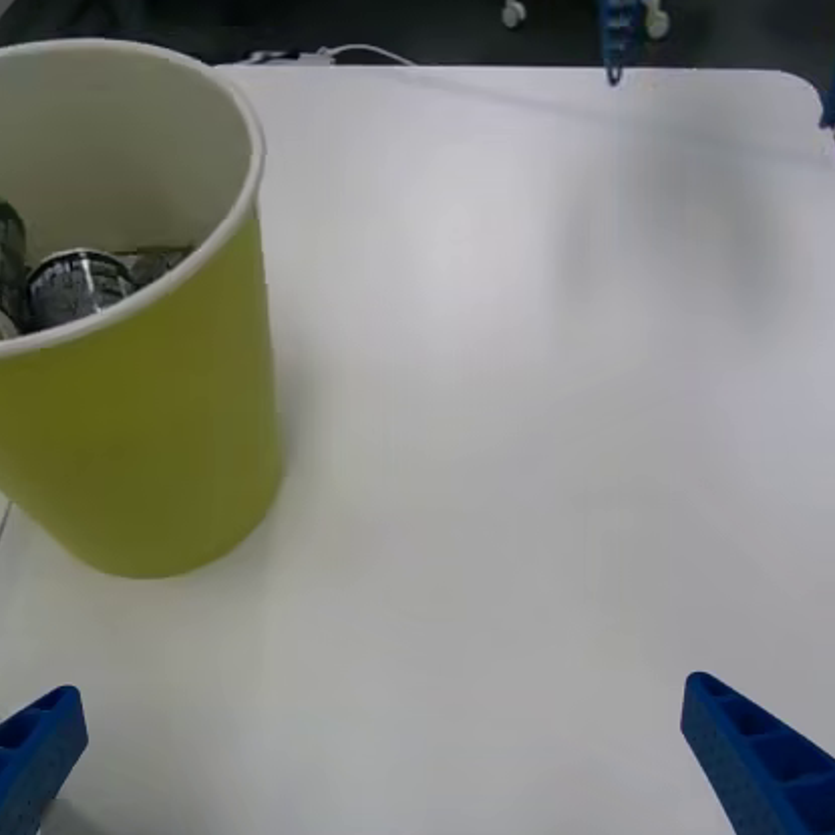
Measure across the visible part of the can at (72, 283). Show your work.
Actual size ≈ 4.9 cm
Edge pixels: (30, 298), (125, 266)
Size in the image = √((125 - 30)² + (298 - 266)²) = 100 px
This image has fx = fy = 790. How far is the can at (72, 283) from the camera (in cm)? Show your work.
Distance from the camera = focal length · actual size / size in the image = 790 · 4.9 / 100 = 38.7 cm
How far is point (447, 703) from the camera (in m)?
0.428
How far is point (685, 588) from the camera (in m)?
0.458
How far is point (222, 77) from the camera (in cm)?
35.5
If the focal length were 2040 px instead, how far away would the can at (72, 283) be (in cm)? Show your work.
Distance from the camera = focal length · actual size / size in the image = 2040 · 4.9 / 100 = 100.0 cm
